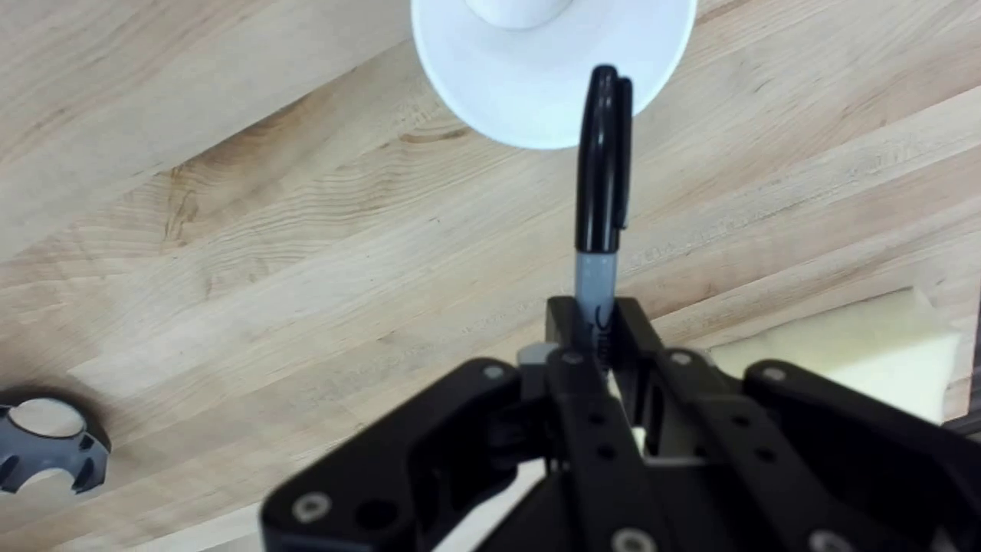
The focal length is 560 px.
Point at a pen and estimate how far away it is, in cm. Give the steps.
Pixel: (604, 140)
Edges: (576, 215), (626, 218)
Span in the image = √((626 − 576)² + (218 − 215)²) = 50 px
Physical span ≈ 1.4 cm
Distance from the camera = focal length × physical span ÷ span in the image = 560 × 1.4 ÷ 50 = 15.7 cm
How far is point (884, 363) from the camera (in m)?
0.388
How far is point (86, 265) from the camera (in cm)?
34.6
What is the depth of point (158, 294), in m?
0.365
